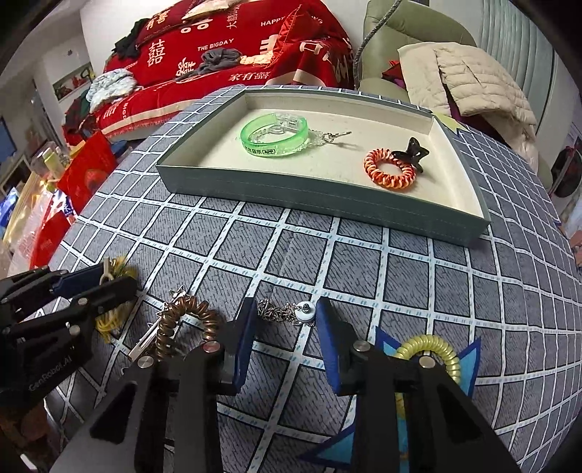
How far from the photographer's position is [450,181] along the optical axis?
0.186 metres

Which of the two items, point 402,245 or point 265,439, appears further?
point 402,245

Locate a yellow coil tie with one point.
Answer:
(433, 349)

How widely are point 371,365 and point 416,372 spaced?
19 mm

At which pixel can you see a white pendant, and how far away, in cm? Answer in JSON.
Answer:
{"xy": [307, 313], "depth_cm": 12.6}

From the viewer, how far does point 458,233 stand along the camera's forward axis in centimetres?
13.5

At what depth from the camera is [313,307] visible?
0.128 meters

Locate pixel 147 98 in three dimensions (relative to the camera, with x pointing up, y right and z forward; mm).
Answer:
(949, -866, 977)

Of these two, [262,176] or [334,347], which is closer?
[334,347]

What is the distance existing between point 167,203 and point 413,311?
223mm

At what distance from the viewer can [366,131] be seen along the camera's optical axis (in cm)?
24.2

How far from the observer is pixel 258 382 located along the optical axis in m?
0.106

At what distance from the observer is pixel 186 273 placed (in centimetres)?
14.8

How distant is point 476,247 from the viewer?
0.142 m

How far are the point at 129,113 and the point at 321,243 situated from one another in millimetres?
1657

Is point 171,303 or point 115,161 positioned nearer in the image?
point 171,303

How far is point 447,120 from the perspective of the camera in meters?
0.291

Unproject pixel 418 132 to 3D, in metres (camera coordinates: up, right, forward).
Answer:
(0.167, 0.192, 0.249)

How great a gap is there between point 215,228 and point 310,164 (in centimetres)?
10.7
